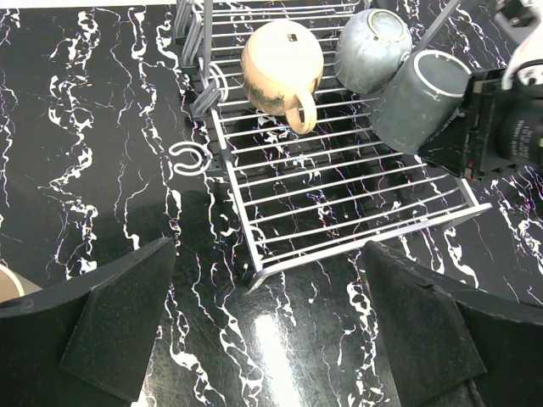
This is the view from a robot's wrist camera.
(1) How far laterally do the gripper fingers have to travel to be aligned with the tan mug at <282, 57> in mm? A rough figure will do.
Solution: Roughly 10 mm right for the tan mug at <282, 57>.
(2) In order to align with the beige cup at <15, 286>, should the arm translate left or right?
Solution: Pretty sure it's left.
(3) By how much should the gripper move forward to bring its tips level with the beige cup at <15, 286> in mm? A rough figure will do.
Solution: Still 28 mm.
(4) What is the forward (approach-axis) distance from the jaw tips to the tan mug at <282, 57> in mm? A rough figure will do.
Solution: Something like 284 mm.
